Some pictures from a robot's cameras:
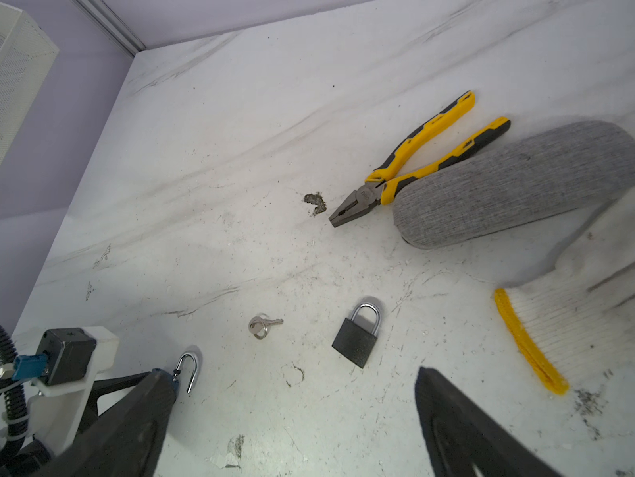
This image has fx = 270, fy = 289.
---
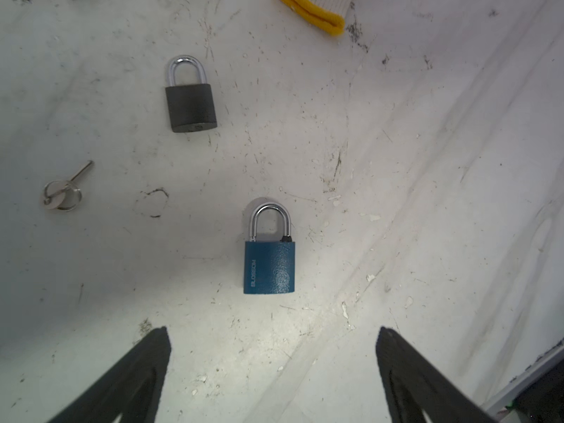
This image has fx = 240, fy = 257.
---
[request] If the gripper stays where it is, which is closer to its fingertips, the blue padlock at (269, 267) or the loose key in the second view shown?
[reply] The blue padlock.
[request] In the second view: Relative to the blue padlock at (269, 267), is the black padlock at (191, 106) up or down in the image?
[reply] Up.
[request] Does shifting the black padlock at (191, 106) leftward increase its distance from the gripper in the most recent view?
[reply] Yes.
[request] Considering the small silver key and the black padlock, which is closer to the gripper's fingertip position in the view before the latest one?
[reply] The black padlock.
